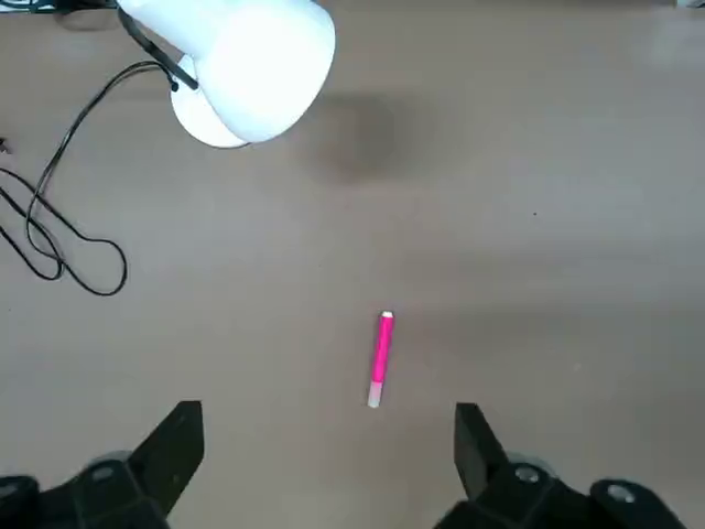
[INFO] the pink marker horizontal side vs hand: Right.
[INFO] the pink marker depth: 58.1 centimetres.
